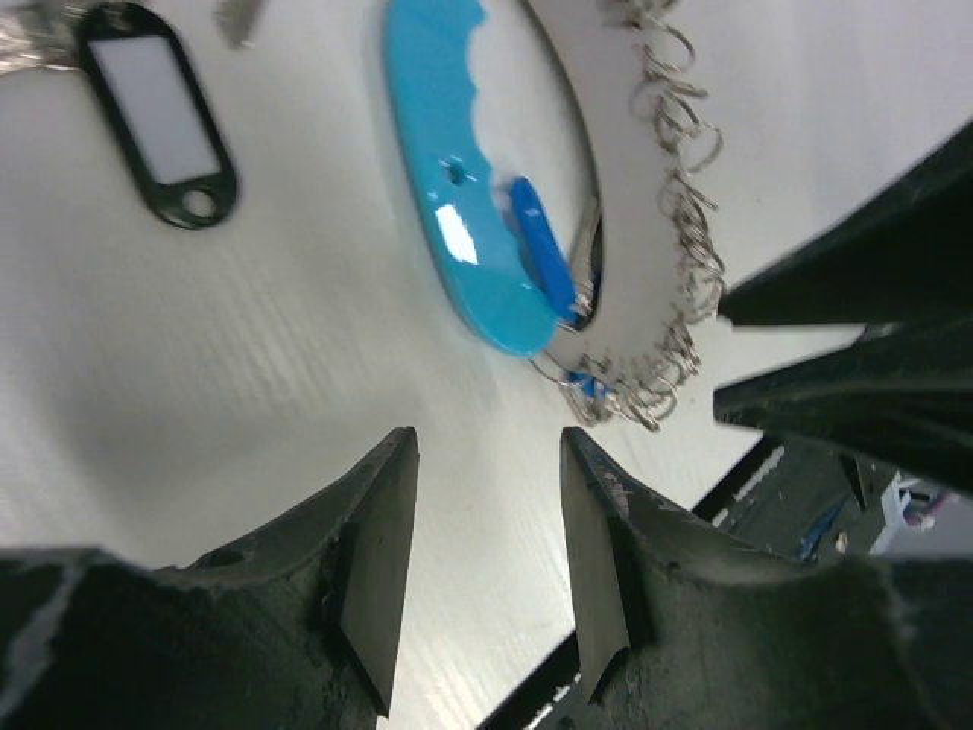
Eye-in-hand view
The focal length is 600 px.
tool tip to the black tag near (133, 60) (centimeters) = 11.7
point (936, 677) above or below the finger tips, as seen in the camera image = below
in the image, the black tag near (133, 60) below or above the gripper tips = above
